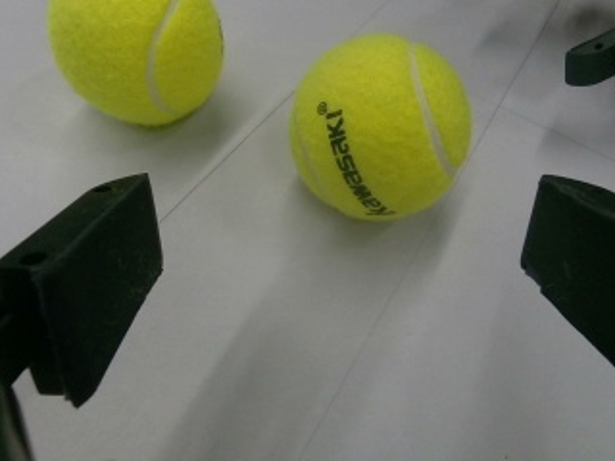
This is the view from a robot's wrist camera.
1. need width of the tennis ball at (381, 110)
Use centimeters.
The tennis ball at (381, 110): about 6.2 centimeters.
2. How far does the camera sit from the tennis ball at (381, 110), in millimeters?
129 millimeters from the camera.
